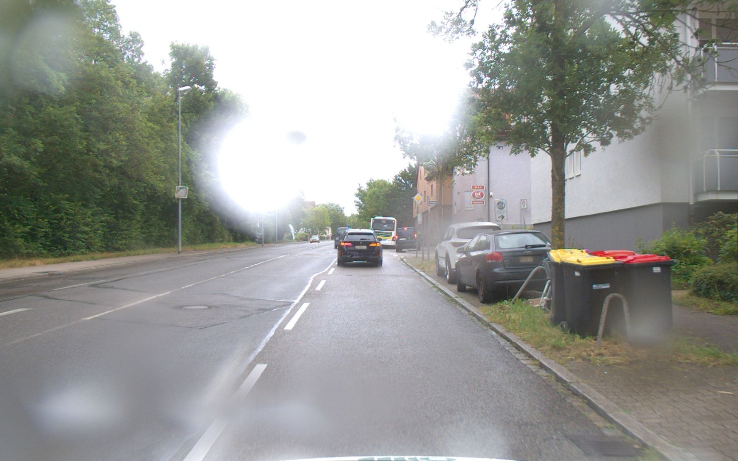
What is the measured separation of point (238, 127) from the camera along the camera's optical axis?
2258 inches

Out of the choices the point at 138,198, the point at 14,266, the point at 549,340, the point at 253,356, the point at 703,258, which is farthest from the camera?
the point at 138,198

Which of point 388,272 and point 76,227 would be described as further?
point 76,227

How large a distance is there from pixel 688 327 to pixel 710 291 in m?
3.81

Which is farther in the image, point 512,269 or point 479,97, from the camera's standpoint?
point 512,269

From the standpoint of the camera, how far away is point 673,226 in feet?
52.9

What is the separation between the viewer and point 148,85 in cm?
3979

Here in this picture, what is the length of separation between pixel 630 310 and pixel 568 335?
4.02 feet

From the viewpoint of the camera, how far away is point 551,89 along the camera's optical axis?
913cm

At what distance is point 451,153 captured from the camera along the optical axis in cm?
2401

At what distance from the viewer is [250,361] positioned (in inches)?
274

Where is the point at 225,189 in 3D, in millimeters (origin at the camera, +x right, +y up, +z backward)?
(-14321, 3353, -59227)

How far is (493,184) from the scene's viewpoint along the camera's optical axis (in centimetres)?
4471

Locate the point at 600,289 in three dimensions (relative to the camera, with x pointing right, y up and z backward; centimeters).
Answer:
(294, -77, -809)

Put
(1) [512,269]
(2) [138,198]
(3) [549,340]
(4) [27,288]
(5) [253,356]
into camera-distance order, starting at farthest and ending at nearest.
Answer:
(2) [138,198], (4) [27,288], (1) [512,269], (3) [549,340], (5) [253,356]

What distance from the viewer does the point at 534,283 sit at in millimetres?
12331

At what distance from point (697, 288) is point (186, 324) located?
9.76m

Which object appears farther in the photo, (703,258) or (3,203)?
(3,203)

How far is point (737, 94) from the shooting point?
54.0 feet

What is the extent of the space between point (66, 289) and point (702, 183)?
53.0 ft

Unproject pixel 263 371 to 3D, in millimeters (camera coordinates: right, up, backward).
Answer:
(-1195, -1477, -6632)

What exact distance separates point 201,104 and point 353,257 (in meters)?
34.2

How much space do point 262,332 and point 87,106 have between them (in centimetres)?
2552
